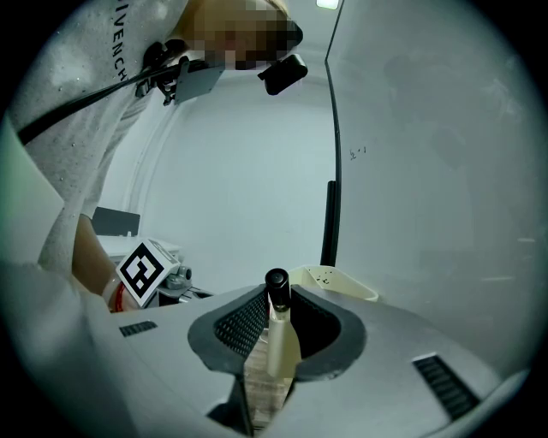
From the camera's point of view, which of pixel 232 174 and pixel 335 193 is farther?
pixel 232 174

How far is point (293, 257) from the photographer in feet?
4.471

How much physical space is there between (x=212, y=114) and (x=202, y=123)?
22.5 cm

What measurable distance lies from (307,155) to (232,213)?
113.6cm

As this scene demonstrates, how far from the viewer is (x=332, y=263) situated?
214 mm

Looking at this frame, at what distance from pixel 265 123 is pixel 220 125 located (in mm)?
672

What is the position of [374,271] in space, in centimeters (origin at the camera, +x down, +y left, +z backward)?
(6.1, -11.3, -11.8)

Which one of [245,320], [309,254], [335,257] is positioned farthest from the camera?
[309,254]

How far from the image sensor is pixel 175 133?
1.607 meters

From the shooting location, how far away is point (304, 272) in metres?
0.199

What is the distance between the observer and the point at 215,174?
1.493 meters

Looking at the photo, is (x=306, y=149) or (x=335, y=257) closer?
(x=335, y=257)

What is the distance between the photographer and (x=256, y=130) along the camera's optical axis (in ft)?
5.015

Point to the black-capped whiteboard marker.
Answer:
(278,325)

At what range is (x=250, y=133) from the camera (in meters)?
1.527

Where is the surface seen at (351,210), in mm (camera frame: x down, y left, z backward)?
(-12, -120, -184)

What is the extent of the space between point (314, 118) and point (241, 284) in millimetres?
2364

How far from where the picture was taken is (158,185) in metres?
1.523
